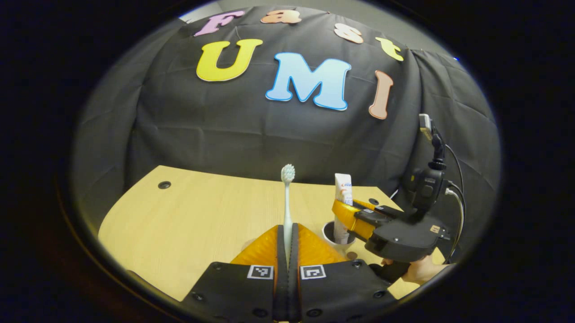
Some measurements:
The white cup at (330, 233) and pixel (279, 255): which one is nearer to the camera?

Pixel (279, 255)

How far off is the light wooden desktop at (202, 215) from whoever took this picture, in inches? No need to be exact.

15 in

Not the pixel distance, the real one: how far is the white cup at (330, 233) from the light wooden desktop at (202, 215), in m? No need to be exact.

0.38 m

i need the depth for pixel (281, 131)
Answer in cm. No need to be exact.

71 cm

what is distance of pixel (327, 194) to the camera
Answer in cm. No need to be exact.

65 cm

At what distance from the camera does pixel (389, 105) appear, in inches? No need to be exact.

24 in

